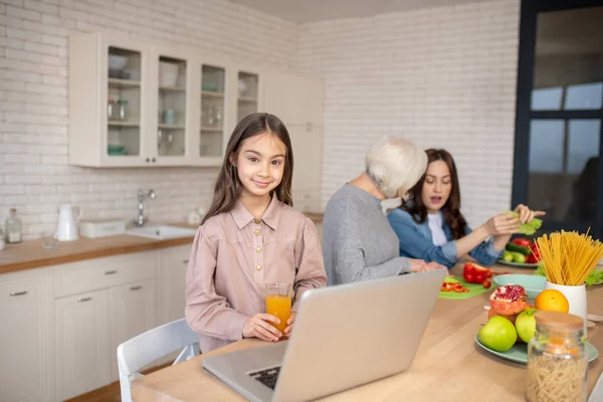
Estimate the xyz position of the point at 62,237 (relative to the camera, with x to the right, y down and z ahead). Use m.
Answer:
(-1.53, 0.23, 3.83)

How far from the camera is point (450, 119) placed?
528 cm

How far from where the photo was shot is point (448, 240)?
3.29m

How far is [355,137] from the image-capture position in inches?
230

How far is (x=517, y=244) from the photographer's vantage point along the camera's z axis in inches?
130

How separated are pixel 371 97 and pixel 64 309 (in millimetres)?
3466

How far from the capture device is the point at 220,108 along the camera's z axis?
4773 mm

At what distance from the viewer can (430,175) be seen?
10.2 feet

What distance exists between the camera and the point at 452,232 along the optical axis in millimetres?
3275

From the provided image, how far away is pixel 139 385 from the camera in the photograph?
4.43 ft

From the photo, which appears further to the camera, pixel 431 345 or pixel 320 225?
pixel 320 225

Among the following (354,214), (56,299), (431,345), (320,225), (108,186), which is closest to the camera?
(431,345)

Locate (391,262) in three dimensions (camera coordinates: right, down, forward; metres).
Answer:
(0.37, 0.25, 2.45)

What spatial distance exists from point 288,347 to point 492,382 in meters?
0.59

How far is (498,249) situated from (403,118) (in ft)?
8.81

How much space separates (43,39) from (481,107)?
11.3ft

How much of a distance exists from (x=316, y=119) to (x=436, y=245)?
3.12m

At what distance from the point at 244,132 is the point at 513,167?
3649 millimetres

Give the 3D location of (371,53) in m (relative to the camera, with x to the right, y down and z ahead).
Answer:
(0.67, -1.41, 5.71)

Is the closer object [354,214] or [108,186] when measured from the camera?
[354,214]

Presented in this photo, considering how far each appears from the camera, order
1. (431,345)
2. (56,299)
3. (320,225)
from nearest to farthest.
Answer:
(431,345) → (56,299) → (320,225)

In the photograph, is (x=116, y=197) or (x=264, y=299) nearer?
(x=264, y=299)

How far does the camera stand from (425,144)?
17.8ft
